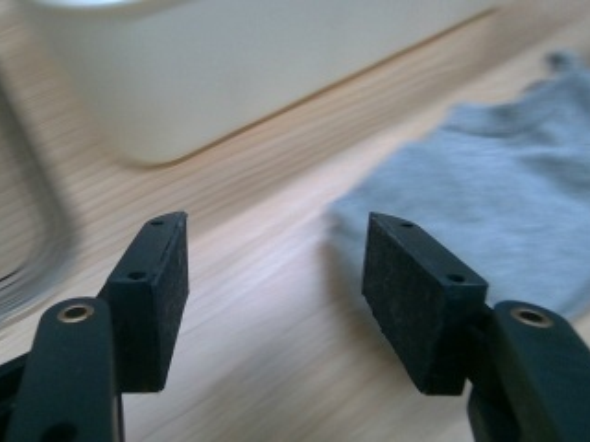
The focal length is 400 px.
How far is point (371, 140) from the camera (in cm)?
19.6
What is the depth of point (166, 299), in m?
0.081
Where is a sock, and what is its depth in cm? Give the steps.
Location: (511, 201)
Opposite edges: (441, 124), (580, 312)
Span in pixels = sqrt((580 - 441)**2 + (312 - 124)**2) = 234 px
Actual span ~ 10.1 cm
Distance from the camera = focal length * actual span / span in pixels = 400 * 10.1 / 234 = 17.3 cm
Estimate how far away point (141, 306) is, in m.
0.072
